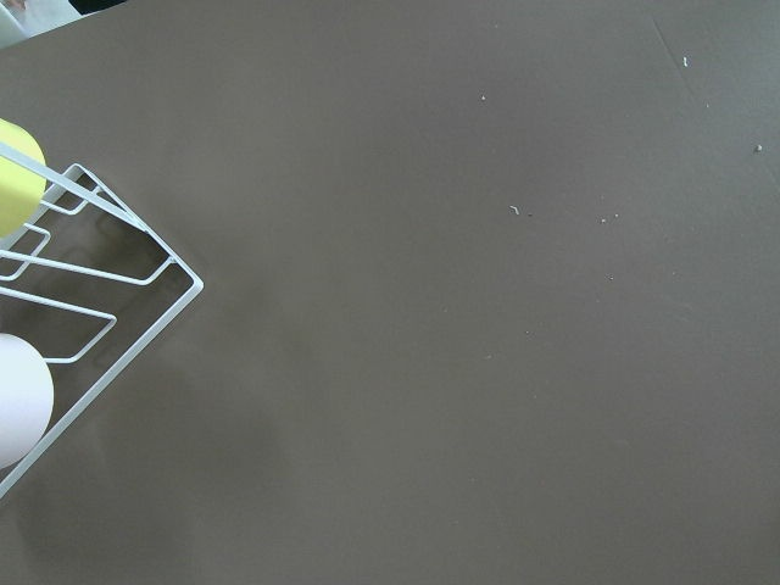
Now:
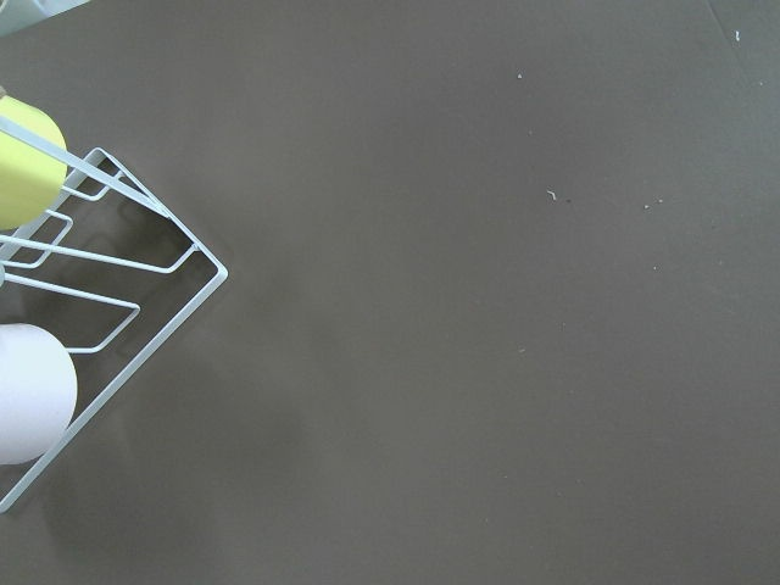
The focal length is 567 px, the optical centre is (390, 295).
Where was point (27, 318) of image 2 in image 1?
[6, 328]
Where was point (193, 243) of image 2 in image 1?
[169, 255]
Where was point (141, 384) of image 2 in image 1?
[118, 393]
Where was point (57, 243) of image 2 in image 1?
[36, 254]
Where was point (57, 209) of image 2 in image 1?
[36, 222]
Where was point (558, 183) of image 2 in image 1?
[520, 198]
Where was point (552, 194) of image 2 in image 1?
[515, 208]
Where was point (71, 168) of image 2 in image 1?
[50, 183]
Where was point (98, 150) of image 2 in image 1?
[76, 166]
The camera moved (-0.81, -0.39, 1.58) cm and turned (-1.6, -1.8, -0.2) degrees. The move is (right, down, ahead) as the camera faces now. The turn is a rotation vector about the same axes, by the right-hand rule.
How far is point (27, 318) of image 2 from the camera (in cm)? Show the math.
In image 1: (6, 328)
Lens distortion: small
Without the rotation = (6, 328) rotated by (1.6, 1.8, 0.2) degrees = (32, 310)
Disparity in y = 310 − 318 = -8 px, too small to triangulate
Depth ≈ 41.1 cm
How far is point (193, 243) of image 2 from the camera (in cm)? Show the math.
In image 1: (169, 255)
Lens distortion: small
Without the rotation = (169, 255) rotated by (1.6, 1.8, 0.2) degrees = (189, 239)
Disparity in x = 189 − 193 = -4 px, too small to triangulate
Depth ≈ 40.4 cm
